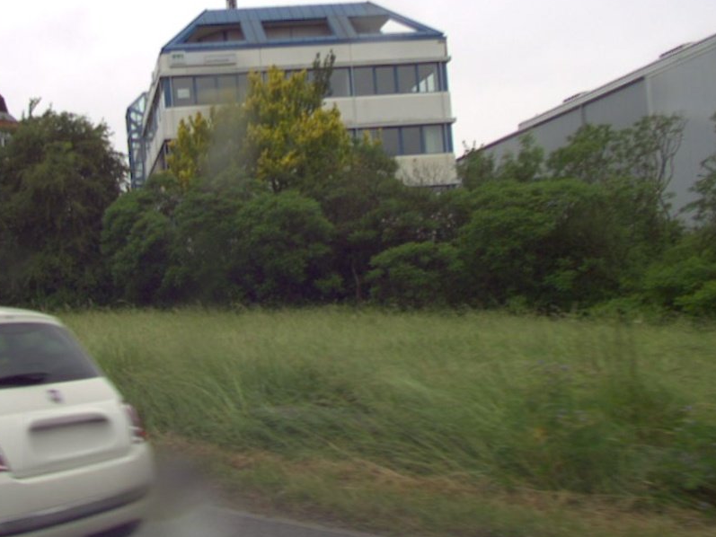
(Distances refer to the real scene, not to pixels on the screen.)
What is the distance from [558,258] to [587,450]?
25913mm

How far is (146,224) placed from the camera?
3112 cm

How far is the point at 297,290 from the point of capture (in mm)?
31220

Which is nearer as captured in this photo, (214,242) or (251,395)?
(251,395)

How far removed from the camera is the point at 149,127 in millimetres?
55021

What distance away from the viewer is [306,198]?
33218mm

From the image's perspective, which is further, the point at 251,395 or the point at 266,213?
the point at 266,213

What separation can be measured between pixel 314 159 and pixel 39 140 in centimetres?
1138

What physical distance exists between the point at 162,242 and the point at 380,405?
964 inches

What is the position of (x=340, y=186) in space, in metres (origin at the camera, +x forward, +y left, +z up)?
(33.42, 0.70, 2.91)

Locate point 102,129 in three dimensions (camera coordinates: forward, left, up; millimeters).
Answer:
(41075, 11903, 6454)

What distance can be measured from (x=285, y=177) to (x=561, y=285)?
10.5 m

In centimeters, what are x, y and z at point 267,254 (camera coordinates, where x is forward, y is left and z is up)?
(2921, 292, 45)

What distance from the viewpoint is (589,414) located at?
624 cm

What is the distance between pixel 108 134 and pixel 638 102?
95.7 ft

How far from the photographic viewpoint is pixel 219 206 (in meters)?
30.3

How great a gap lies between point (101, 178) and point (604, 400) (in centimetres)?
3414

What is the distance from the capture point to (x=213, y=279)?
29849 mm

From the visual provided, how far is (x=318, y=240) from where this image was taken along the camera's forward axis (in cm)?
3401

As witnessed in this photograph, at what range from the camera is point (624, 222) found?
98.7 feet

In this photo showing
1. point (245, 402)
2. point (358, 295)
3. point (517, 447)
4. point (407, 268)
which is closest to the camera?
point (245, 402)

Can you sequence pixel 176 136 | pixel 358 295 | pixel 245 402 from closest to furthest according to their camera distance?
pixel 245 402, pixel 358 295, pixel 176 136

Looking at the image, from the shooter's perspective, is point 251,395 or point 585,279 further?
point 585,279
